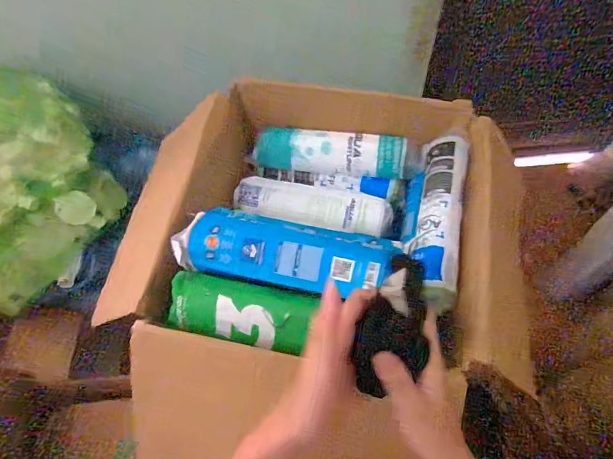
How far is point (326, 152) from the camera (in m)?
0.619
